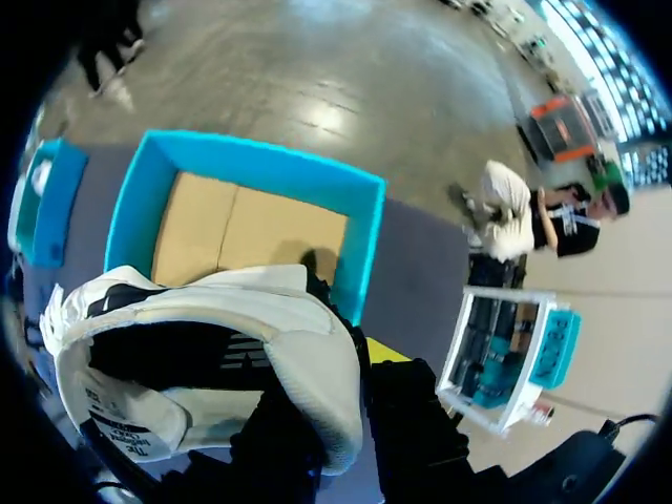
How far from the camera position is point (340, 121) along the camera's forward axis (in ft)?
4.118

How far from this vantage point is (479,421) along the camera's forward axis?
0.829 meters

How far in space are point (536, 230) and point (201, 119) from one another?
219.0 centimetres

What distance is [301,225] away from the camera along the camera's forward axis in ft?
1.247

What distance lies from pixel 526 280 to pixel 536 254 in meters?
0.271

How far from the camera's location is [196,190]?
1.051 feet

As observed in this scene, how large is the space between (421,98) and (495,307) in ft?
5.733

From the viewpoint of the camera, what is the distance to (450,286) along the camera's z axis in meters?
0.479

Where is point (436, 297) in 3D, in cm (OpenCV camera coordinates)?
(19.1, 8.8, 46.5)

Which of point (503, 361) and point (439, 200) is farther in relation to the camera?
point (439, 200)

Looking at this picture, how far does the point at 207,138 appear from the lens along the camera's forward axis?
211 mm

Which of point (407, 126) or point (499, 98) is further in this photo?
point (499, 98)

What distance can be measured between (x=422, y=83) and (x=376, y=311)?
2.137 meters

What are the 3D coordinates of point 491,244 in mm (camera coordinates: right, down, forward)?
(736, -74, 986)

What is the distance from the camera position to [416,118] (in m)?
1.441

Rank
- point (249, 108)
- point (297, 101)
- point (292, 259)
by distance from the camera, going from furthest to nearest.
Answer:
point (297, 101) → point (249, 108) → point (292, 259)

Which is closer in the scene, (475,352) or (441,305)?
(441,305)

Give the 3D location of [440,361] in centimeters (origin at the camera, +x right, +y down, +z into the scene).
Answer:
(22.0, 25.4, 46.9)

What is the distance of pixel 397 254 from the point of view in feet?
1.437

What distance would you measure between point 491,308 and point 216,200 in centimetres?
142.1

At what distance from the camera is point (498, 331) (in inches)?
40.85

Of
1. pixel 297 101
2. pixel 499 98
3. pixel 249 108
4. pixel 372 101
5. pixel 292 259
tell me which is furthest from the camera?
pixel 499 98

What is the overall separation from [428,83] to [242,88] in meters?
1.653
